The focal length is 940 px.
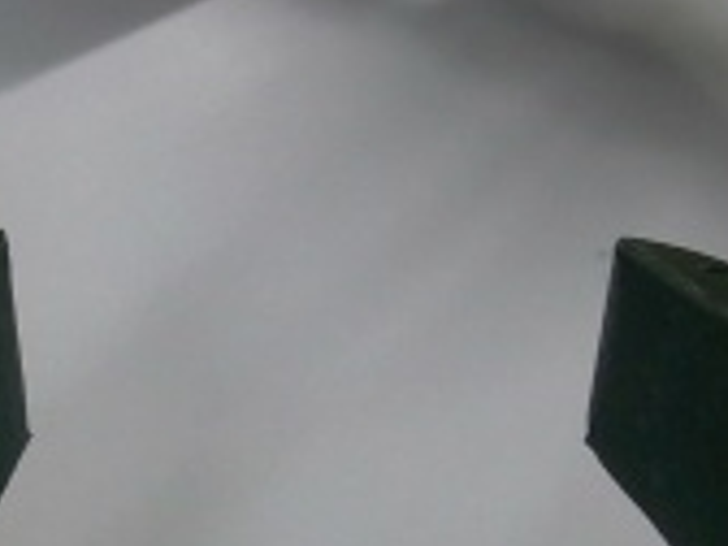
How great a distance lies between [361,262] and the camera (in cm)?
20.9

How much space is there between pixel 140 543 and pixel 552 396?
9.7 centimetres

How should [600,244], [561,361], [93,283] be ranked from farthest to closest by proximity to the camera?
1. [600,244]
2. [561,361]
3. [93,283]

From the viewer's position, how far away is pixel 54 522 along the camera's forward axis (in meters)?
0.15

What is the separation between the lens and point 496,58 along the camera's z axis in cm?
26.8

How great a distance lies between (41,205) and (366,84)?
0.09 metres

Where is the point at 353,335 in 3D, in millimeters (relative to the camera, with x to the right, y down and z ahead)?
(-3, 13, 197)

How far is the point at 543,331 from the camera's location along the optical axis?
219 mm

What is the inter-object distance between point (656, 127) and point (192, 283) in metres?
0.15

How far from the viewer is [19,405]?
4.24 inches

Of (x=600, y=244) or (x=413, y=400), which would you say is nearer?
(x=413, y=400)

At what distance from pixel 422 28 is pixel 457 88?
22 millimetres

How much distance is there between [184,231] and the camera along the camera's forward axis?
0.19 metres

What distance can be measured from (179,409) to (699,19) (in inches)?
9.07

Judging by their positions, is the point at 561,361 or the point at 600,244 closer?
the point at 561,361

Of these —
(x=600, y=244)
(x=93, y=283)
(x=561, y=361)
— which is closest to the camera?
(x=93, y=283)

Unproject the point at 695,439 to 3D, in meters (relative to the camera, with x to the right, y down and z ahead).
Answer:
(0.032, 0.016, 0.096)

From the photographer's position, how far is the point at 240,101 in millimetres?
221

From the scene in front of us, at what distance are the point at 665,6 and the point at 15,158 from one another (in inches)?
8.60

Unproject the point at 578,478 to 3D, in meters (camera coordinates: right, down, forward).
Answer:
(0.044, 0.043, 0.199)

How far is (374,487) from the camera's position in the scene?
7.04 inches

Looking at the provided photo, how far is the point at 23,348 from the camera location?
16.5 cm

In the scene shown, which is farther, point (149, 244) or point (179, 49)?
point (179, 49)
